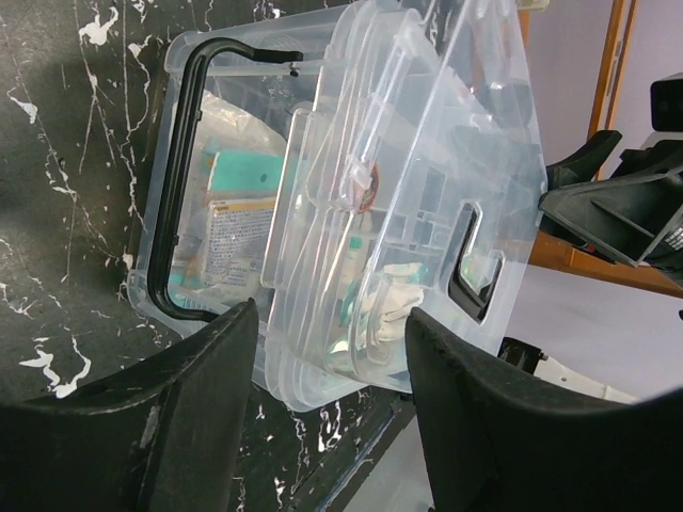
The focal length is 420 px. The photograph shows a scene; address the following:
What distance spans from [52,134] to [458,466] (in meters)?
0.202

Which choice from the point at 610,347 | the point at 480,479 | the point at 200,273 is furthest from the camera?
the point at 610,347

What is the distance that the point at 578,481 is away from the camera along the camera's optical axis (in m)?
0.048

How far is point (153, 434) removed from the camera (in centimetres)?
6.5

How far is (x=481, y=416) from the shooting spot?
0.069 meters

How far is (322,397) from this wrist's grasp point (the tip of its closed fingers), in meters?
0.045

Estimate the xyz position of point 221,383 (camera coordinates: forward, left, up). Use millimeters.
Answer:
(102, 28, -31)

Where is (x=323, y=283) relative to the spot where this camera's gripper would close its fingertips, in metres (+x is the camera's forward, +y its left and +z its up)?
(-0.003, 0.002, 0.010)

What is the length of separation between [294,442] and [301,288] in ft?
0.998

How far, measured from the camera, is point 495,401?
0.065 metres

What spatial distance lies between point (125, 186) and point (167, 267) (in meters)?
0.081

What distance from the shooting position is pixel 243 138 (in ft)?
0.780

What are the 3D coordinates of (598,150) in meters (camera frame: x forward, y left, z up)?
(0.344, -0.219, 0.090)

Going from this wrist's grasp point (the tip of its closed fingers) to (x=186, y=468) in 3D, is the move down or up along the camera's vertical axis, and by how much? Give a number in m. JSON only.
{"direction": "down", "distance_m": 0.021}

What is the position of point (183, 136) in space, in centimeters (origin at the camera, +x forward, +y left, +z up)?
(15.0, 5.4, 4.4)

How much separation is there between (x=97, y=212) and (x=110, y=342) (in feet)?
0.235

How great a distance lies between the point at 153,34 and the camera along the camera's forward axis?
0.206 m

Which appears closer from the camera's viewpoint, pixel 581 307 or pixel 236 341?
pixel 236 341

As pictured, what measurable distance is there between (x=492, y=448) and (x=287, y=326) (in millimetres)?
95

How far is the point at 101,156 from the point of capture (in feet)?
0.656

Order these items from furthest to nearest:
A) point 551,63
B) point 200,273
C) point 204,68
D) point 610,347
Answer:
point 610,347
point 551,63
point 200,273
point 204,68

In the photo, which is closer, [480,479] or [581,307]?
[480,479]

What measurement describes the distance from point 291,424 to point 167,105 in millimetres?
294

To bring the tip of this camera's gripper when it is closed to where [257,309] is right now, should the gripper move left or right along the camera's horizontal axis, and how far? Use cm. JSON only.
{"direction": "left", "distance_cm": 2.7}

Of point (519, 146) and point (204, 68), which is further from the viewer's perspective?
point (519, 146)

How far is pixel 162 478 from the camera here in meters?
0.069

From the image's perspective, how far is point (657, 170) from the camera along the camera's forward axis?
0.921ft
